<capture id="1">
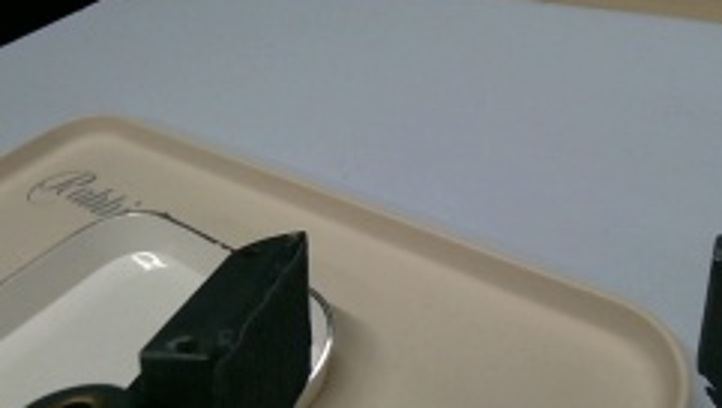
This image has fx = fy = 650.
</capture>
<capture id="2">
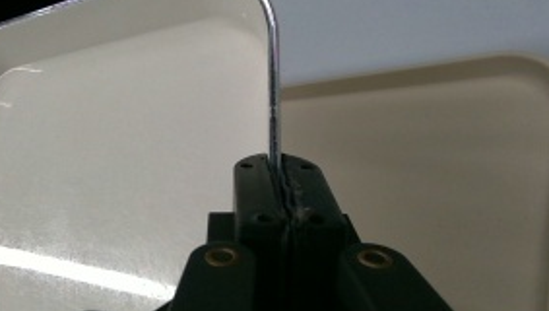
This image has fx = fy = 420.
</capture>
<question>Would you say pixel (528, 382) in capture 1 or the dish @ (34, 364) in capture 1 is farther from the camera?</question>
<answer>the dish @ (34, 364) in capture 1</answer>
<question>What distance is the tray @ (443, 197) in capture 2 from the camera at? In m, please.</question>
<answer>0.214 m</answer>
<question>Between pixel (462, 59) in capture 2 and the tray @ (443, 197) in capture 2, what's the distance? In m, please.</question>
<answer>0.071 m</answer>
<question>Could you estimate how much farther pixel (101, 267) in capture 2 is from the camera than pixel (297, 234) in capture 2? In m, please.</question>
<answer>0.097 m</answer>
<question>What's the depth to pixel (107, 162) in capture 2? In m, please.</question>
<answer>0.187 m</answer>
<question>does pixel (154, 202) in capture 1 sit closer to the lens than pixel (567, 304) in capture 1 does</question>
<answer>no</answer>
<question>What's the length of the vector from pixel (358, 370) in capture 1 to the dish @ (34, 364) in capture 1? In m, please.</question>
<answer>0.135 m</answer>
